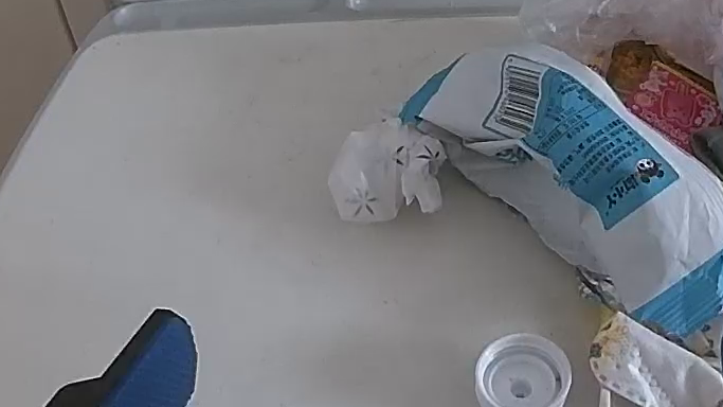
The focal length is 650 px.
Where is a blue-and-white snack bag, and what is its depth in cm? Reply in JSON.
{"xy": [593, 184], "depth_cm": 21.8}
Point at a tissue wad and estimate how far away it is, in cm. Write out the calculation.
Pixel: (381, 174)
Endpoints: (330, 169), (438, 169)
Span in pixels = 438 − 330 = 108 px
Real span ≈ 4.3 cm
Depth = focal length × real span / span in pixels = 650 × 4.3 / 108 = 25.9 cm
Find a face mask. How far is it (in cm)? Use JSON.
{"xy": [672, 382], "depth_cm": 19.0}
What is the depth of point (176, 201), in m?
0.280
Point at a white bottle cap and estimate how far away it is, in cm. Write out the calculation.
Pixel: (524, 382)
Endpoints: (474, 381), (571, 381)
Span in pixels = 571 − 474 = 97 px
Real span ≈ 3.3 cm
Depth = focal length × real span / span in pixels = 650 × 3.3 / 97 = 22.1 cm
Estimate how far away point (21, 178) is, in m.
0.288
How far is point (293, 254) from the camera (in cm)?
25.9
